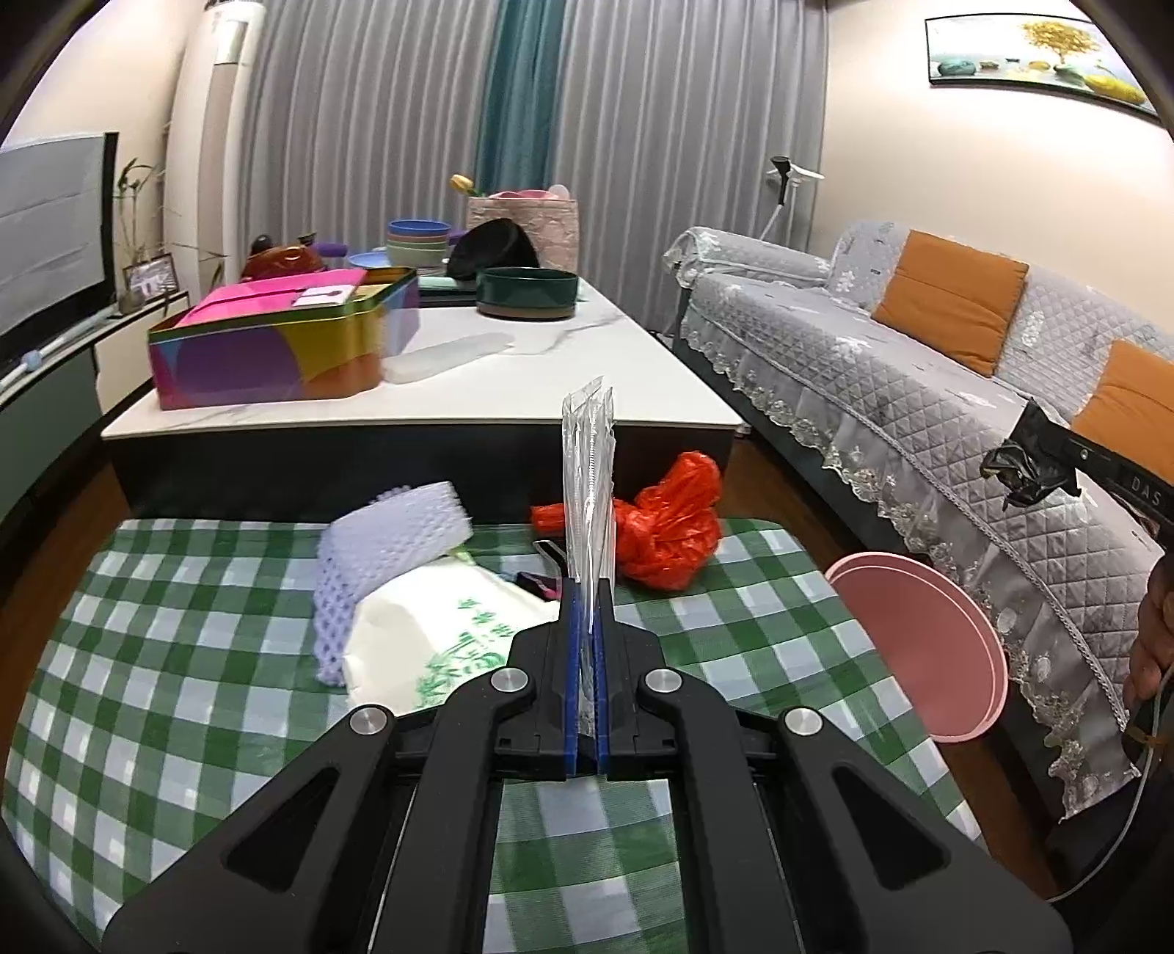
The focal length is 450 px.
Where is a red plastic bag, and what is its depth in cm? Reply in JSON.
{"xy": [670, 531], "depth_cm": 30.9}
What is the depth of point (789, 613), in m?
0.312
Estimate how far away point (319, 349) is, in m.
0.291
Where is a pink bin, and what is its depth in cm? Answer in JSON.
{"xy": [931, 634], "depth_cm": 41.0}
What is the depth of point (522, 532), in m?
0.358
